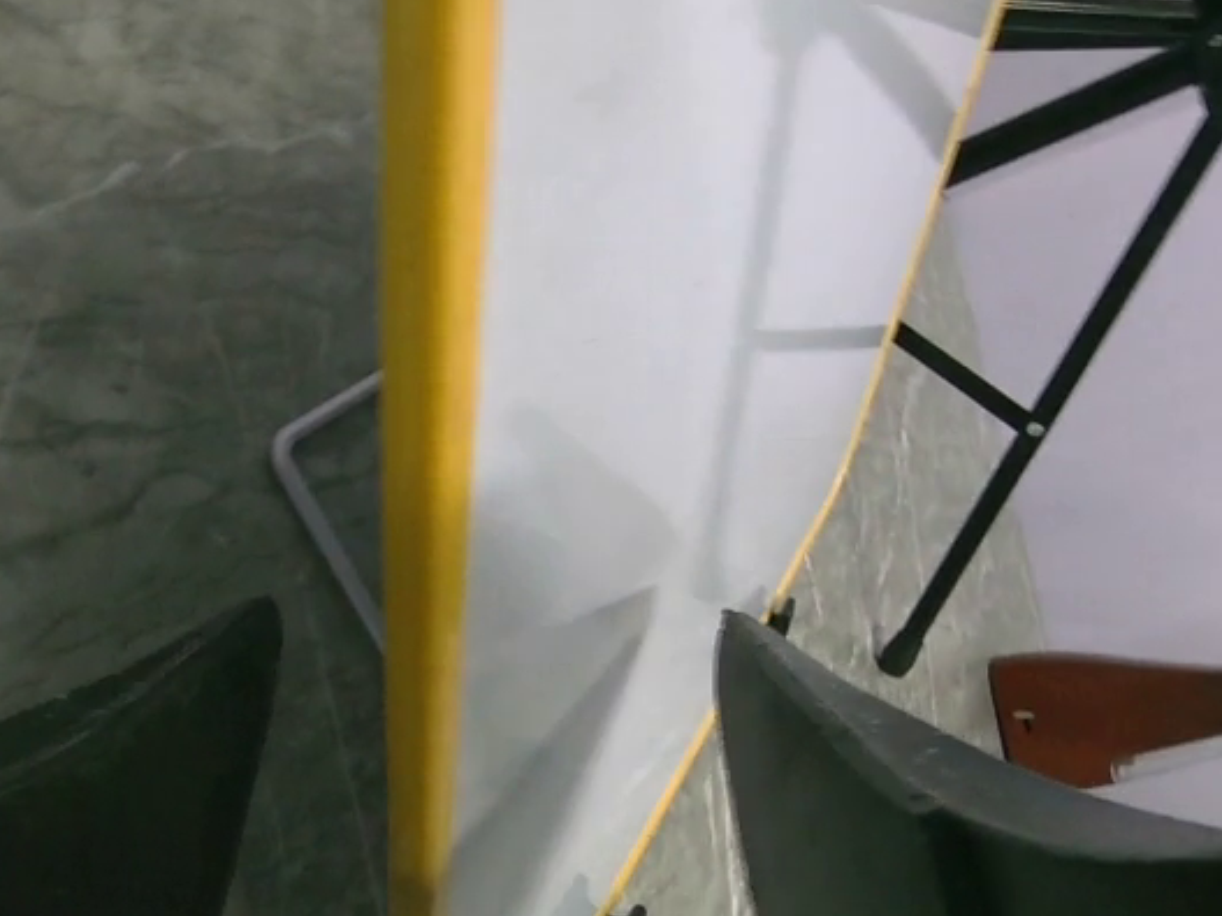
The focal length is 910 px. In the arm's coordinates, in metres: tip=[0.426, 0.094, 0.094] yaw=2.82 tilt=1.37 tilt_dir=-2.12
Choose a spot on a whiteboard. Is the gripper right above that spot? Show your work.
Whiteboard: pixel (717, 142)
Where the gripper would land: (496, 628)
Offset right in the image: about -0.029 m (measured parallel to the ground, though from here the point appears right of the landing spot)
Offset up in the image: about 0.043 m
Image right, in the arm's axes = (cos(yaw), sin(yaw)) = (cos(2.82), sin(2.82)) = (-0.949, 0.316)
Image up, in the arm's axes = (-sin(yaw), cos(yaw)) = (-0.316, -0.949)
Move = offset right * image right + offset up * image up = -0.029 * (-0.949, 0.316) + 0.043 * (-0.316, -0.949) = (0.014, -0.050) m
Target = tip + move = (0.426, 0.094) + (0.014, -0.050) = (0.440, 0.044) m
Length of the move = sqrt(0.014^2 + (-0.050)^2) = 0.052 m
Lined up (within 0.02 m)? 0.052 >= 0.02, so no
